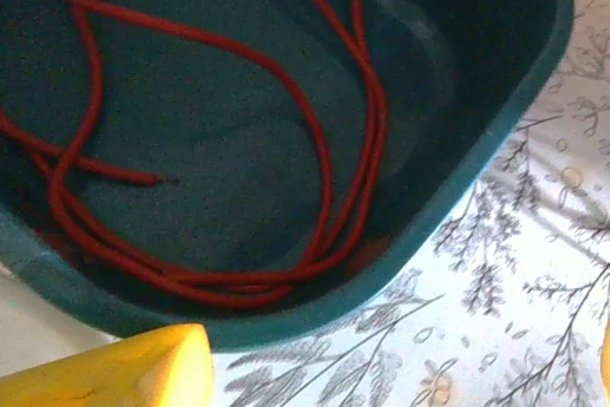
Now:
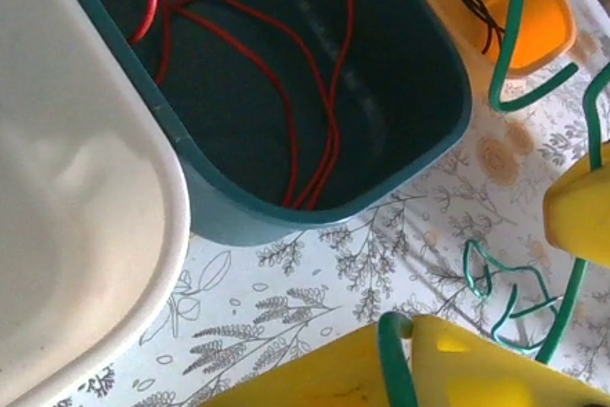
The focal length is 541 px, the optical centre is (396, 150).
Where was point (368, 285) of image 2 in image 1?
[482, 260]
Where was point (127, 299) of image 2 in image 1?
hidden
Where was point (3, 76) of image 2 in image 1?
out of view
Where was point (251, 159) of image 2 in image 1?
[289, 110]
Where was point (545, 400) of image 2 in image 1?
on the gripper
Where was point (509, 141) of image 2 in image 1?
out of view
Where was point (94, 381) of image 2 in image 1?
out of view
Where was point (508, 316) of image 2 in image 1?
out of view
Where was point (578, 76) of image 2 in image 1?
out of view
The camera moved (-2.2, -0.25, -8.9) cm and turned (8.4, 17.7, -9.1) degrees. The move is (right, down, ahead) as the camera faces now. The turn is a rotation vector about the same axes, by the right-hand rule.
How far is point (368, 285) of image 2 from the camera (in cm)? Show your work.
In image 1: (482, 260)
Lens distortion: small
Without the rotation = (482, 260) rotated by (-8.4, -17.7, 9.1) degrees = (288, 346)
Disparity in x = 288 - 368 = -80 px
Pixels from centre = 288 - 396 = -108 px
Depth = (focal length * move right - pixels from centre * move ahead) / disparity = (541 * (-2.2) - (-108) * (-8.9)) / (-80) = (-1190.2 - 961.2) / (-80) = -2151.4 / (-80) = 26.9 cm
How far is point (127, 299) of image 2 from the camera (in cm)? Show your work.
In image 1: hidden, so can't triangulate
Depth by eye: about 15.7 cm
